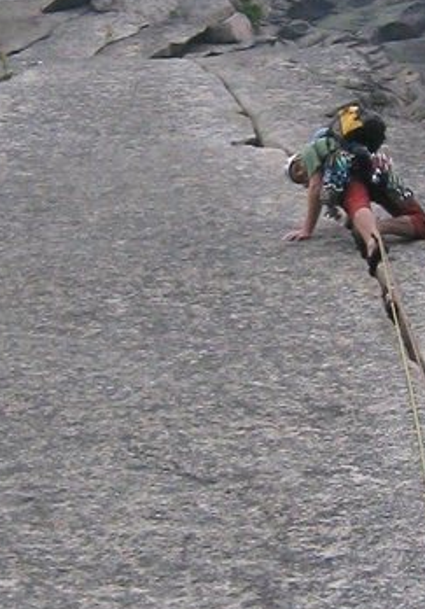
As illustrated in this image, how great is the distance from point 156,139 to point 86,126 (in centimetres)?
94

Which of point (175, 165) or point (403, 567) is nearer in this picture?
point (403, 567)

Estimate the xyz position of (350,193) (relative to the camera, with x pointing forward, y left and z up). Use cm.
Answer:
(949, -95, 76)

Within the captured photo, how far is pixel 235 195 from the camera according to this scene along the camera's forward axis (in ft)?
35.7

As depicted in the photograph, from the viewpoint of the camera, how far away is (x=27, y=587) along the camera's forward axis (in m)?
5.45

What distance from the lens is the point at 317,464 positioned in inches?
247

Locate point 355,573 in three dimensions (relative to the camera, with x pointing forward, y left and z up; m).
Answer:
(5.41, -0.56, -1.05)

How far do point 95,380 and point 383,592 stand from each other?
2.54m

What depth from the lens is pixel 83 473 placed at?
634cm

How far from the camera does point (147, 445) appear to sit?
260 inches

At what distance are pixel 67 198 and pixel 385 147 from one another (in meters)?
2.95

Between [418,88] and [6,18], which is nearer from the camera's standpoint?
[6,18]

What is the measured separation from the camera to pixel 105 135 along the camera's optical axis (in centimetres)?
1311

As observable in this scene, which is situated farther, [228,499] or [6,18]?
[6,18]

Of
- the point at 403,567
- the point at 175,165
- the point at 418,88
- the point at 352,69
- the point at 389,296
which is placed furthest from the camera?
the point at 418,88

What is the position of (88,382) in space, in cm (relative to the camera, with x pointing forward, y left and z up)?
(736, 66, -41)

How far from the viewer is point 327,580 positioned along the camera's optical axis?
5.37 meters

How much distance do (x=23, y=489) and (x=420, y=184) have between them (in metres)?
5.60

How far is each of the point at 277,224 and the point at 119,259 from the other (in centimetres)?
135

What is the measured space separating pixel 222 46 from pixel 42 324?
12.9 metres

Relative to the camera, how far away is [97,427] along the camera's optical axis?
22.3ft

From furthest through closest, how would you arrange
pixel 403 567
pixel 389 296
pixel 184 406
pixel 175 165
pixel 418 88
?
pixel 418 88, pixel 175 165, pixel 389 296, pixel 184 406, pixel 403 567

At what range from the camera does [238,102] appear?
14163 millimetres
